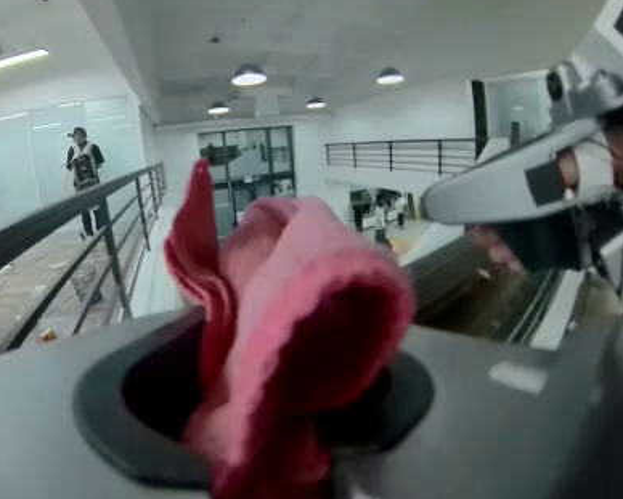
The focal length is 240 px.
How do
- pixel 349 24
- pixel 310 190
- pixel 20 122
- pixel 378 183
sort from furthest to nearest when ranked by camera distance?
pixel 310 190 > pixel 378 183 > pixel 349 24 > pixel 20 122

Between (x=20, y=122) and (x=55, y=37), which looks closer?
(x=55, y=37)

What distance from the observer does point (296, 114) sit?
719.2 centimetres

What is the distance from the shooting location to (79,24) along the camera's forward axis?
1.430 metres

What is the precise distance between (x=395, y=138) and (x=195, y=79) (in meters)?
5.742

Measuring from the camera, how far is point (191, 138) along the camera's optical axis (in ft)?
19.747

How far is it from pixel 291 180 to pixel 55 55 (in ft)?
25.926

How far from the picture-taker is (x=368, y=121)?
21.768 ft

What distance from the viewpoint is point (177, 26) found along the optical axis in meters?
2.534

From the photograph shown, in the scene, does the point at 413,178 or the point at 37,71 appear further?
the point at 413,178

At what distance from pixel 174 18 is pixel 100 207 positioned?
3.967 meters

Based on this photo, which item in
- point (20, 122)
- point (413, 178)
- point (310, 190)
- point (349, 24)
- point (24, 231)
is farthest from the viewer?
point (310, 190)

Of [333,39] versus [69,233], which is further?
[333,39]

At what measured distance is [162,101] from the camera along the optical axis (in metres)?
5.001

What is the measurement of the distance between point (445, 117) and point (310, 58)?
3.650 metres

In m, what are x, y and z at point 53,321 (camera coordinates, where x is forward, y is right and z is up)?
(1.184, -1.816, -0.703)

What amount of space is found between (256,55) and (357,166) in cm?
458.9

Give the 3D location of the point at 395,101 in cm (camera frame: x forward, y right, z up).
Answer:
(563.5, 242.1, 367.6)

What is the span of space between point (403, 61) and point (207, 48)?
4.626 m

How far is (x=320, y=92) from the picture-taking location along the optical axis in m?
7.096

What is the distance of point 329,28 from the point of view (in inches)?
148.12

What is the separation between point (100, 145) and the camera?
9.067ft

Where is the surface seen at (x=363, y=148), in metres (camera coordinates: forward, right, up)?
(7.133, 1.721, 3.015)
